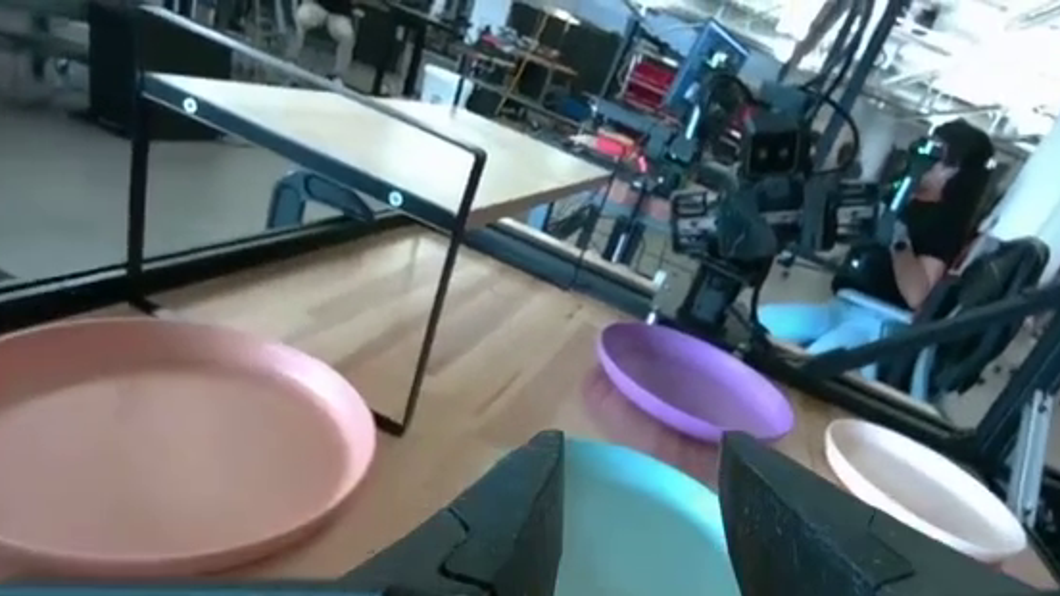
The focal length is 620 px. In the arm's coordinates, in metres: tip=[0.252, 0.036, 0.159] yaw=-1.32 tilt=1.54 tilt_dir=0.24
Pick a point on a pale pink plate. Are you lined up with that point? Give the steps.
Pale pink plate: pixel (177, 439)
Going straight down, the gripper lands: below the picture
Offset right in the picture ≈ -0.175 m
Offset up in the picture ≈ 0.181 m
Picture right, in the arm's axes = (cos(yaw), sin(yaw)) = (cos(-1.32), sin(-1.32)) = (0.248, -0.969)
Picture up, in the arm's axes = (-sin(yaw), cos(yaw)) = (0.969, 0.248)
Move = offset right × picture right + offset up × picture up = -0.175 × (0.248, -0.969) + 0.181 × (0.969, 0.248) = (0.132, 0.214) m
Target = tip + move = (0.252, 0.036) + (0.132, 0.214) = (0.384, 0.250) m
Length of the move = √(0.132² + 0.214²) = 0.251 m
Lined up (within 0.02 m)? 0.251 ≥ 0.02, so no
